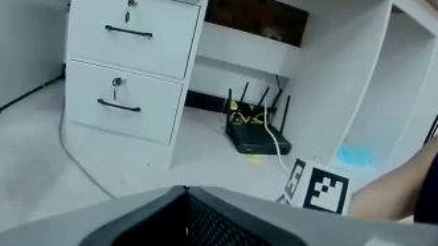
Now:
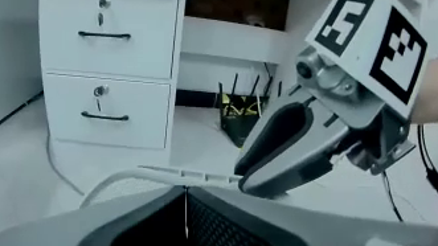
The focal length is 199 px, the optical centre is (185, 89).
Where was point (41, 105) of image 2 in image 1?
[60, 87]
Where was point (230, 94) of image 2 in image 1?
[239, 101]
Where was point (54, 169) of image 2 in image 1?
[65, 149]
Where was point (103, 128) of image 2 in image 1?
[116, 117]
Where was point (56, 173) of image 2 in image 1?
[65, 153]
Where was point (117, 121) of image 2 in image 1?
[129, 111]
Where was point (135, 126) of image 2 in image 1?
[145, 118]
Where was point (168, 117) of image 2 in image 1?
[177, 114]
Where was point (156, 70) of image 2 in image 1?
[172, 69]
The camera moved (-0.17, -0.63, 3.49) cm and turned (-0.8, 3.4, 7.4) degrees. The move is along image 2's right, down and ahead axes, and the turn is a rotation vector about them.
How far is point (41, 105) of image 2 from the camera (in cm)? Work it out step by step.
Match in image 1: (60, 87)
Lens distortion: too large to triangulate
Depth by eye ≈ 78.0 cm
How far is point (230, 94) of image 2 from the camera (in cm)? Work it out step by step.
Match in image 1: (239, 101)
Lens distortion: small
Corrected for the turn = (239, 101) rotated by (0.8, -3.4, -7.4) degrees = (227, 92)
Shift in x = 227 − 230 = -3 px, too small to triangulate
Depth by eye ≈ 99.6 cm
